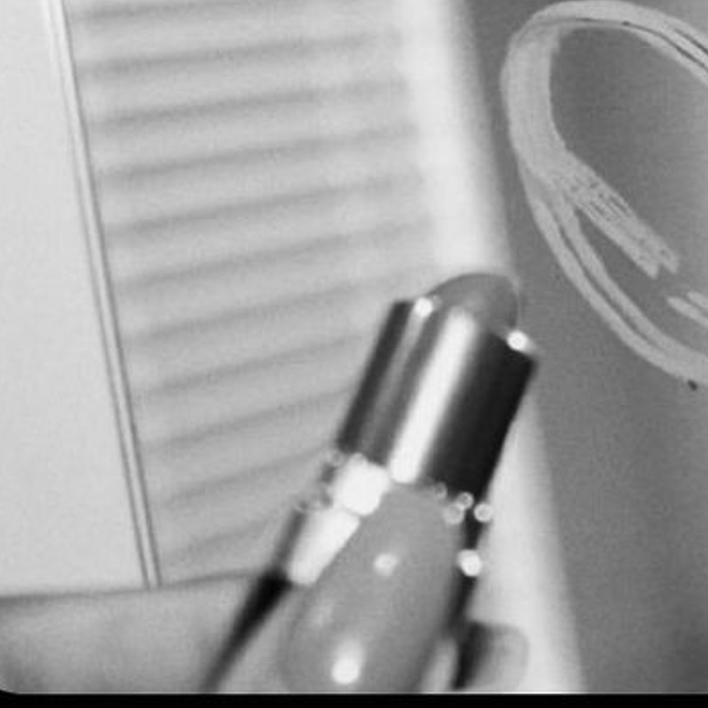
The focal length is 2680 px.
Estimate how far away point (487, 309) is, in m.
0.365
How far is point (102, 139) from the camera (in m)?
0.383
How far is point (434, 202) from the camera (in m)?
0.373
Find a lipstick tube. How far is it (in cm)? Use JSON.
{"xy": [393, 507], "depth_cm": 35.0}
